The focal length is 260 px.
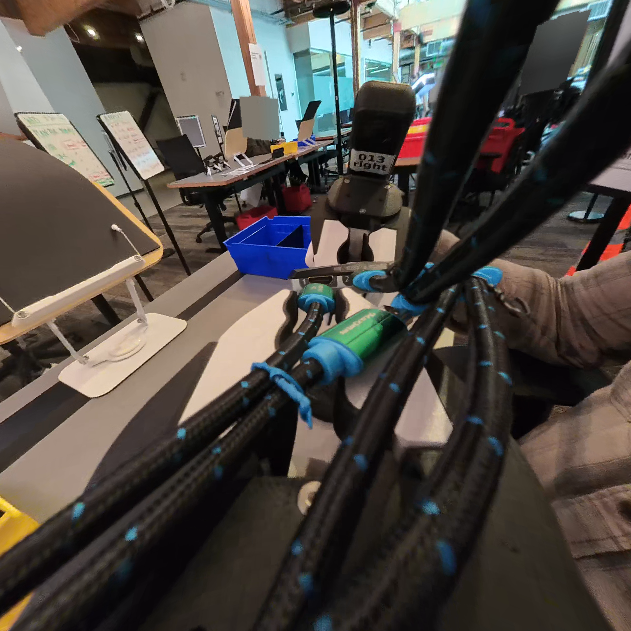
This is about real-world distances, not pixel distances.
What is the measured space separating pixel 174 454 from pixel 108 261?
58.4cm

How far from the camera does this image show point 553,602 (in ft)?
0.127

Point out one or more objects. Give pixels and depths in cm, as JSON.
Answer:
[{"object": "white label", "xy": [371, 162], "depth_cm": 24.7}]

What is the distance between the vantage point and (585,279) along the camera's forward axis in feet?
1.030

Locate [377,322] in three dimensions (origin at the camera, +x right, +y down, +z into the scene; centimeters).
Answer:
(2.1, 0.2, 9.1)

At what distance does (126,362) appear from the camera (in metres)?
0.545

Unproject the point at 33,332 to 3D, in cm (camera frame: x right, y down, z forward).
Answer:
(-226.8, 13.6, 212.6)

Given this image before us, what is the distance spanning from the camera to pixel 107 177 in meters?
1.375

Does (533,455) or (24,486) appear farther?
(24,486)

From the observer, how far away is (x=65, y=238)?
483mm

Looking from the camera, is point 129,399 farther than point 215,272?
No

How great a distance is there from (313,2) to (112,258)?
23.331 feet

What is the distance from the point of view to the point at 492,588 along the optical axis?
0.129 ft

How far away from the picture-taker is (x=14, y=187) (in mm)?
491

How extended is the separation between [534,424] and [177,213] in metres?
5.436

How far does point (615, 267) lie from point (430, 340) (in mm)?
368

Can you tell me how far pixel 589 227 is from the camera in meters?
2.247

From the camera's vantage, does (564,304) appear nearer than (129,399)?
Yes
